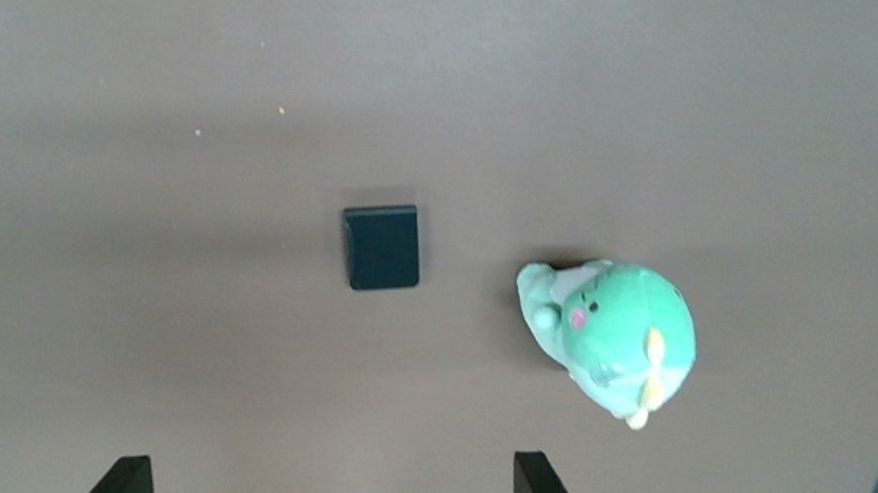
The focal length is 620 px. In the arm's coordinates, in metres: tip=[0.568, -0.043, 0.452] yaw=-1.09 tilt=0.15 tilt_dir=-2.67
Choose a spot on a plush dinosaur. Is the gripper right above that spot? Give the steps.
Plush dinosaur: at (612, 322)
Going straight down, the gripper lands at: (359, 179)
Gap right in the picture ≈ 0.198 m
Gap up in the picture ≈ -0.086 m
Picture right, in the arm's axes = (cos(yaw), sin(yaw)) = (cos(-1.09), sin(-1.09)) = (0.462, -0.887)
Picture up, in the arm's axes = (-sin(yaw), cos(yaw)) = (0.887, 0.462)
Move = gap right × picture right + gap up × picture up = 0.198 × (0.462, -0.887) + (-0.086) × (0.887, 0.462) = (0.015, -0.215) m
Target = tip + move = (0.568, -0.043) + (0.015, -0.215) = (0.583, -0.258) m
Length of the move = √(0.015² + (-0.215)²) = 0.216 m
Lined up (within 0.02 m)? 0.216 ≥ 0.02, so no
